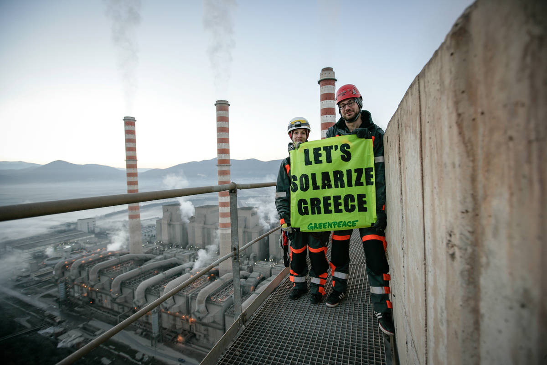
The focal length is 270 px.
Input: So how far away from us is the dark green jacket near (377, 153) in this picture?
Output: 2.06 m
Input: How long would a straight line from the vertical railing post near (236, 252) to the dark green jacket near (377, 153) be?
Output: 1.32 m
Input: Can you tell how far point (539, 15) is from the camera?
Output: 1.20 m
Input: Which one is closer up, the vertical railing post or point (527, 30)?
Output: point (527, 30)
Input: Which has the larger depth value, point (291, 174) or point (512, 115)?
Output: point (291, 174)
